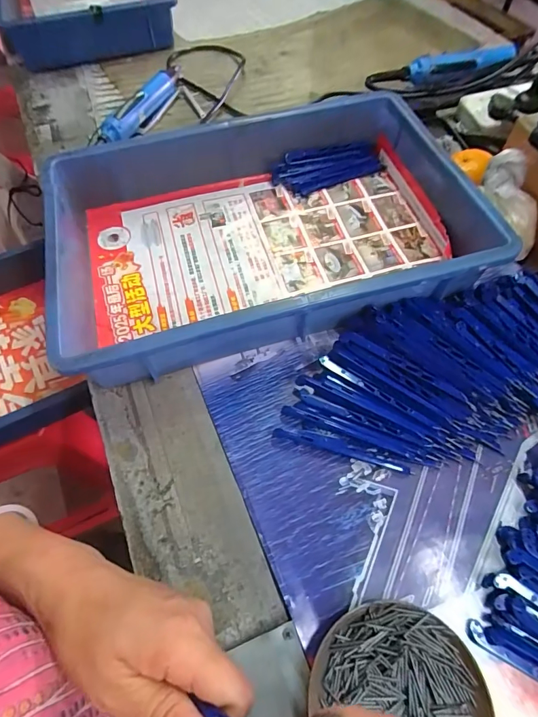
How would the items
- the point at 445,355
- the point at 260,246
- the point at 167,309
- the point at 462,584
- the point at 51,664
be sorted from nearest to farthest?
1. the point at 51,664
2. the point at 462,584
3. the point at 445,355
4. the point at 167,309
5. the point at 260,246

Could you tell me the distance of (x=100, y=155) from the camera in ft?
1.528

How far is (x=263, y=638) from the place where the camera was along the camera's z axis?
0.945ft

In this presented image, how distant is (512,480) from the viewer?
0.346m

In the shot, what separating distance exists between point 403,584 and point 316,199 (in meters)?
0.433

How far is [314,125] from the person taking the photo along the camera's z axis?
510 millimetres

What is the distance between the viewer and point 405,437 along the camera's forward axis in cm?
35.1

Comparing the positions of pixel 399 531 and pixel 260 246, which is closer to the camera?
pixel 399 531

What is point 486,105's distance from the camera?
57.1cm

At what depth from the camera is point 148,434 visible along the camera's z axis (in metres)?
0.371

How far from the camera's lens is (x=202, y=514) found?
0.337 m

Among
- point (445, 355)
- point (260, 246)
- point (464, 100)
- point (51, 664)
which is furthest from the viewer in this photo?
point (464, 100)

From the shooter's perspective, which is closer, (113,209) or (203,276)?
(203,276)

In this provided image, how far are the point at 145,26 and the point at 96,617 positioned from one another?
869 mm

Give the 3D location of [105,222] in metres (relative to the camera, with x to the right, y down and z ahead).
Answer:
(-0.206, -0.172, 0.503)

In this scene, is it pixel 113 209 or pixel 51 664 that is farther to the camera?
pixel 113 209

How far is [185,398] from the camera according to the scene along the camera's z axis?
15.32 inches

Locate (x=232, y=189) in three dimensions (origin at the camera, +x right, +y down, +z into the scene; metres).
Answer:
(-0.048, -0.222, 0.525)

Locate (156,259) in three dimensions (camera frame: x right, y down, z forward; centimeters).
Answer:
(-13.4, -11.8, 47.3)

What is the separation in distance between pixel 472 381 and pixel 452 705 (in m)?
0.238

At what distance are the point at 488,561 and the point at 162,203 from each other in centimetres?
52.0

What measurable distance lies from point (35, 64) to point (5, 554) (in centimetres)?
84.6

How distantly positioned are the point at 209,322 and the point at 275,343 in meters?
0.098
